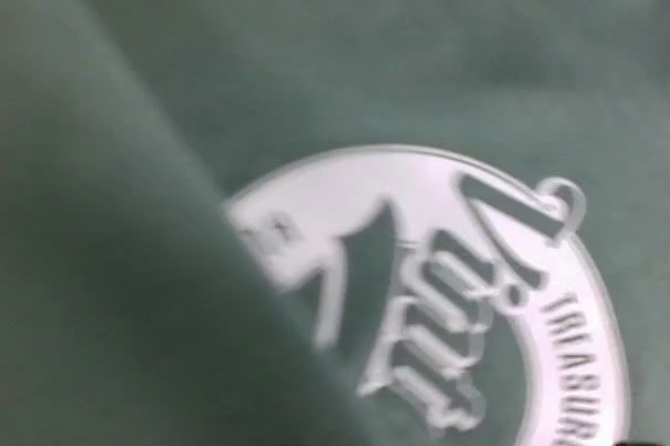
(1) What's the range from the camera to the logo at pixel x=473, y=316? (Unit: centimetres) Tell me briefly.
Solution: 17.5 centimetres or so.
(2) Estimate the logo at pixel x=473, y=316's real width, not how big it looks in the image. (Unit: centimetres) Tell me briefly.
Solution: roughly 4.4 centimetres
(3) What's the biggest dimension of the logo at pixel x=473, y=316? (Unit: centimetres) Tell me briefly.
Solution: Looks like 7.3 centimetres.
